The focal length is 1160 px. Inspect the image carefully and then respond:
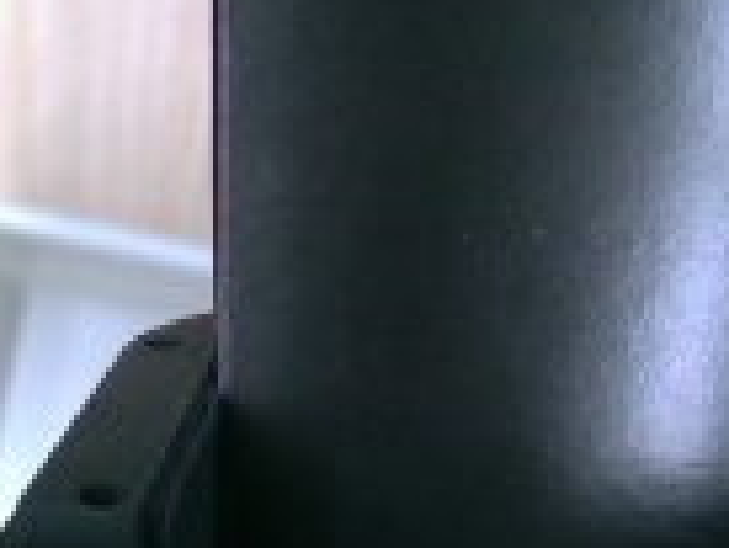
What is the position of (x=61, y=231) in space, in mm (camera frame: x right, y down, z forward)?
(-54, -7, 213)

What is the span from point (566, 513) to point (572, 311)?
0.02 meters

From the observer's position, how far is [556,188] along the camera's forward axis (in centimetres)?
9.1

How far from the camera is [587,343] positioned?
0.296 feet

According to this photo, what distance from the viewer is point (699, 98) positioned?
9.1 cm

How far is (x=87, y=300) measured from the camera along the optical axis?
29.2cm

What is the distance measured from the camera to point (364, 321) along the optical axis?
0.09 m

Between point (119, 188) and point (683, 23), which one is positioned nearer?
point (683, 23)

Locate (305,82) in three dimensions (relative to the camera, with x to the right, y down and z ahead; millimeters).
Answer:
(-4, -15, 93)

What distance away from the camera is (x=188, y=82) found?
0.30 meters

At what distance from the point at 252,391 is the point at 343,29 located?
1.15 inches

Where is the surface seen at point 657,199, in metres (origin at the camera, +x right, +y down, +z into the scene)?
(0.023, -0.006, 0.091)

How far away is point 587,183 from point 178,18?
22.6 centimetres

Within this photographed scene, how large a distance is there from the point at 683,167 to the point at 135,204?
22.0 cm

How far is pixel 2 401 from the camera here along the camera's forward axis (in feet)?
0.96

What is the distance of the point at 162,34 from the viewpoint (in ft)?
0.98

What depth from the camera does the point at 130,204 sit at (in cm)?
29.5

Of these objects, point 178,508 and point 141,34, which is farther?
point 141,34

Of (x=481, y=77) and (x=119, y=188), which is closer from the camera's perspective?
(x=481, y=77)
